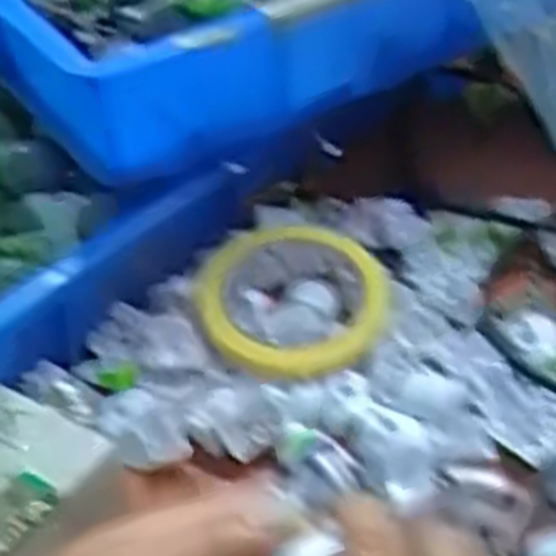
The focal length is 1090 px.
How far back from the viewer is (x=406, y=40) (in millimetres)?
623

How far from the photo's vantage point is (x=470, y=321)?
1.984ft

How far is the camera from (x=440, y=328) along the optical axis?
0.575 meters

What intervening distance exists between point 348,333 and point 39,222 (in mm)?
188

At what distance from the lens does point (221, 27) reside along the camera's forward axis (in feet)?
1.894

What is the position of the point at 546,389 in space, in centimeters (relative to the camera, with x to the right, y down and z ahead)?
(13.2, 5.5, 54.8)

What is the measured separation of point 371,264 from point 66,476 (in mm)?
220

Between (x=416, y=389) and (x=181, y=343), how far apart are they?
125 millimetres

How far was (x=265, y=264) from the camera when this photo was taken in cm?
62.3

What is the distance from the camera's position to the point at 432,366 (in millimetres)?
561

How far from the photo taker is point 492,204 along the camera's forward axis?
2.150ft

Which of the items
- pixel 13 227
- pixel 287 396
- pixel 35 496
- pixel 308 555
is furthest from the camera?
pixel 13 227

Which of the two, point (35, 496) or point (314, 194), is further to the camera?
point (314, 194)

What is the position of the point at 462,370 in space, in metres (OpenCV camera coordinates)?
(0.093, 0.047, 0.560)

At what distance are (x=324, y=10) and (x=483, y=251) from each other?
170 mm

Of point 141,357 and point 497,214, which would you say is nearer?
point 141,357

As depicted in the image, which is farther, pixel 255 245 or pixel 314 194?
pixel 314 194

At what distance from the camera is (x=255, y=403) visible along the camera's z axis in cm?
54.6

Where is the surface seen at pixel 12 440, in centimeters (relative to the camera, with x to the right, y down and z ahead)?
(-12.3, 7.5, 49.7)

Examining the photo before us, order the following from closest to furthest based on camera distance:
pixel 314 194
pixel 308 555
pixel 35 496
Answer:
pixel 308 555 → pixel 35 496 → pixel 314 194

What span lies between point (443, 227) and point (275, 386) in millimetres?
167

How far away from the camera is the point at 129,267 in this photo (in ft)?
1.990

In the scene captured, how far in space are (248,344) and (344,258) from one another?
0.085 meters
